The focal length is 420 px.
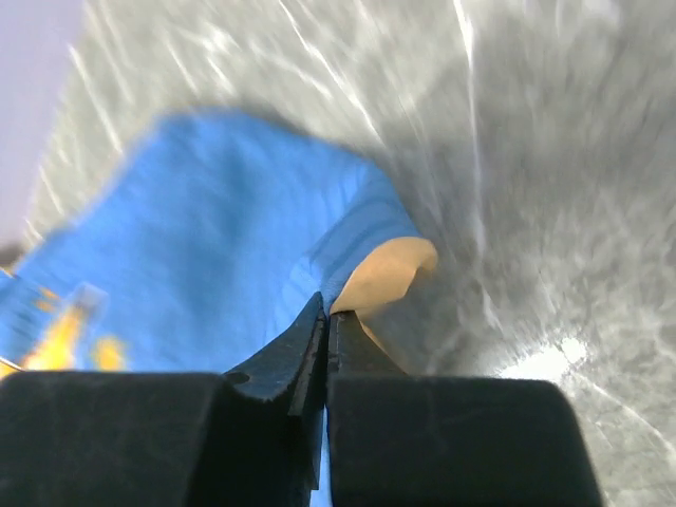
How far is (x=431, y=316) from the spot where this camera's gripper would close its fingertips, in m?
0.10

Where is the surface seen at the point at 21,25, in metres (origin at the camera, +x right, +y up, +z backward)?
(-0.258, 0.179, -0.327)

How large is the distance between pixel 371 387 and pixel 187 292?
0.25 m

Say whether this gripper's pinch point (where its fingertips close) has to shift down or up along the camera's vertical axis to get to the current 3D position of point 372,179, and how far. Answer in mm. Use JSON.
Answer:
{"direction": "up", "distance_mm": 57}

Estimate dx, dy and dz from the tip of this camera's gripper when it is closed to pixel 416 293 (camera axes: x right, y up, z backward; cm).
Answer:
(4.5, -0.5, -8.8)

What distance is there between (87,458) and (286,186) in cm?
22.9

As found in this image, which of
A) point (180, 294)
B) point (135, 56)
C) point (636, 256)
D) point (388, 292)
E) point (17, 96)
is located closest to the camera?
point (388, 292)

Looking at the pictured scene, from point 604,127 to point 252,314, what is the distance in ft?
0.67

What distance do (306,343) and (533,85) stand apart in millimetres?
157

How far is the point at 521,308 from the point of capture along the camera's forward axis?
0.21m

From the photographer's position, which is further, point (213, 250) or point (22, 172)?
point (22, 172)

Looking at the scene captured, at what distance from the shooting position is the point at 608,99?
6.64 inches

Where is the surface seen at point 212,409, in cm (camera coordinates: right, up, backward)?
(-1.1, -1.3, -3.3)

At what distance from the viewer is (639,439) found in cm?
19.3

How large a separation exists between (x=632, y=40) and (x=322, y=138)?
0.502 ft

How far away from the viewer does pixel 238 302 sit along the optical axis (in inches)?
10.05

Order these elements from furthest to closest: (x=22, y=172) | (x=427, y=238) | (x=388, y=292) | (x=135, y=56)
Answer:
(x=22, y=172) → (x=135, y=56) → (x=427, y=238) → (x=388, y=292)

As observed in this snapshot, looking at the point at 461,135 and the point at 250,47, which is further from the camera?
the point at 250,47

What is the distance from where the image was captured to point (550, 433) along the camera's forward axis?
0.03 m

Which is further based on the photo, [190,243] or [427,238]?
[190,243]

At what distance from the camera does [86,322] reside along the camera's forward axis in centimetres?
28.3

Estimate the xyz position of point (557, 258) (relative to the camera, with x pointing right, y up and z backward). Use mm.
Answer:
(99, -3, -193)

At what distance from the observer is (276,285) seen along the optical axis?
249mm

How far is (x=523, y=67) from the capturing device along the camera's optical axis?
182mm

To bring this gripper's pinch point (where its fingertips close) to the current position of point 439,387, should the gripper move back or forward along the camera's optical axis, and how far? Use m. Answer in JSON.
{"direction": "back", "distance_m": 0.116}

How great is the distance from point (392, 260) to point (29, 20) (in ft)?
1.22

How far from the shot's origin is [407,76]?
211 mm
